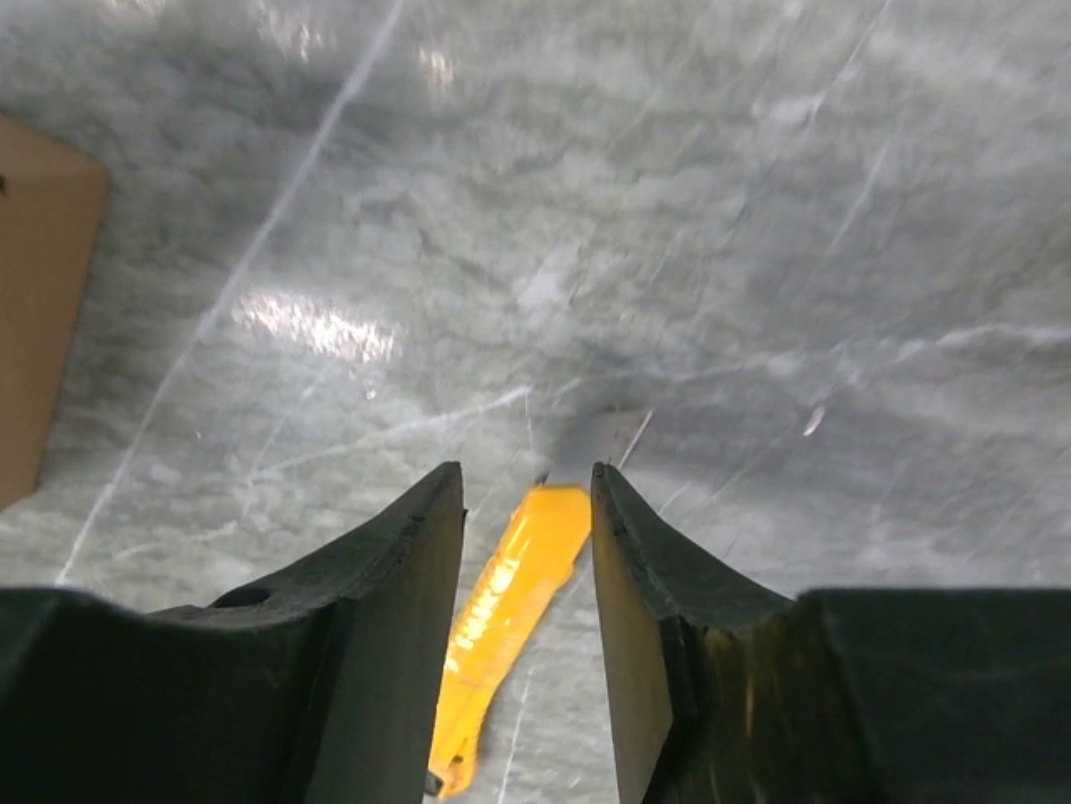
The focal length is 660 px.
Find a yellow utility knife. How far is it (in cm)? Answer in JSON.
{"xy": [529, 568], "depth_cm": 19.8}
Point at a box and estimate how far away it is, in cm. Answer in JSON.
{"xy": [54, 188], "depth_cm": 15.8}
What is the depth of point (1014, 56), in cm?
15.7
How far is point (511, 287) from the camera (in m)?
0.18
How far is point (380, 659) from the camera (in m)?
0.08
